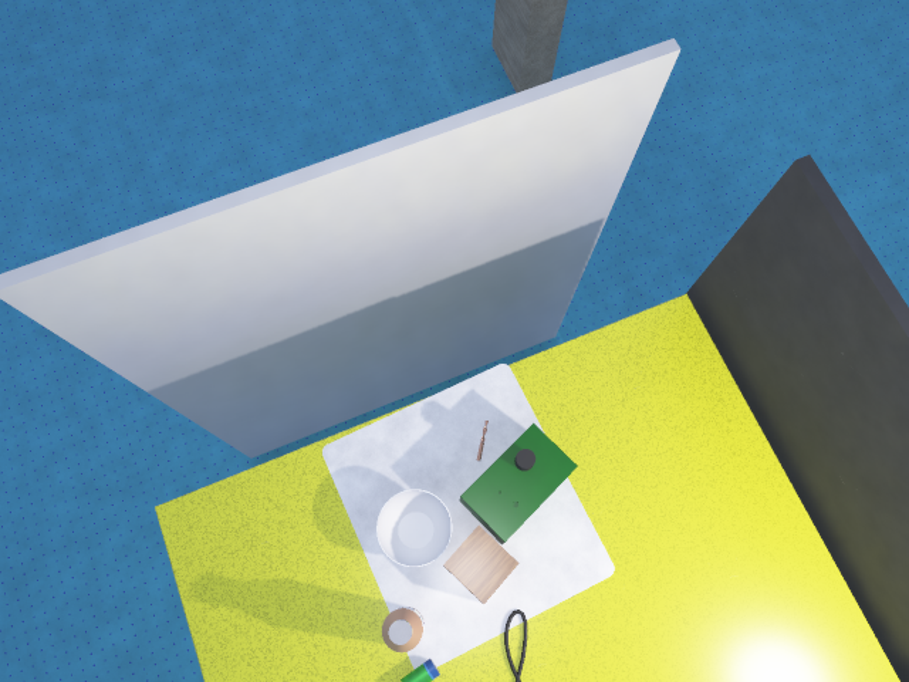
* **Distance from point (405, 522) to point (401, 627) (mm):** 193
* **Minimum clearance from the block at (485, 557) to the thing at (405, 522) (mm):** 11
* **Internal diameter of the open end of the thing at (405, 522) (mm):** 106
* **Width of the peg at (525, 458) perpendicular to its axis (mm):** 28
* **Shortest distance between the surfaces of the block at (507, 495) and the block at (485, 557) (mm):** 7
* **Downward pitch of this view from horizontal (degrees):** 72
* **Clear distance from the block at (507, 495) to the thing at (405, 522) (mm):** 24
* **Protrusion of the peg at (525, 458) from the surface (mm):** 26
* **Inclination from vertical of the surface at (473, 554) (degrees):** 90
